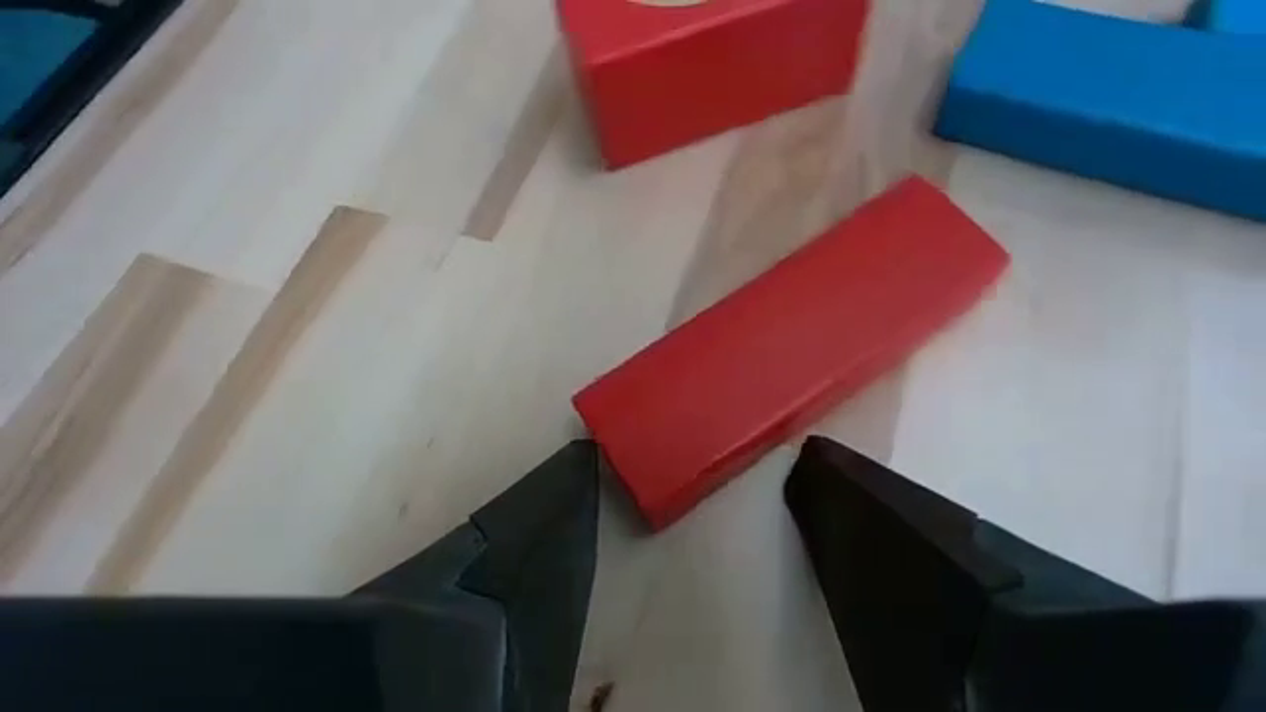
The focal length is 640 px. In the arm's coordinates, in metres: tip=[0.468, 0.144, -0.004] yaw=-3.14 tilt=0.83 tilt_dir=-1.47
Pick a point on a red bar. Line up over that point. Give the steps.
Red bar: at (792, 345)
Spot straight below the gripper: (705, 469)
Error right in the picture ~ 0.014 m
Error up in the picture ~ 0.014 m
Picture right, in the arm's axes = (cos(yaw), sin(yaw)) = (cos(-3.14), sin(-3.14)) = (-1.000, -0.002)
Picture up, in the arm's axes = (-sin(yaw), cos(yaw)) = (0.002, -1.000)
Move = error right * picture right + error up * picture up = 0.014 * (-1.000, -0.002) + 0.014 * (0.002, -1.000) = (-0.014, -0.014) m
Goal = tip + move = (0.468, 0.144) + (-0.014, -0.014) = (0.454, 0.130) m
Distance to move = sqrt((-0.014)**2 + (-0.014)**2) = 0.01980 m
Lined up to begin with (within 0.02 m)? 0.01980 < 0.02, so yes
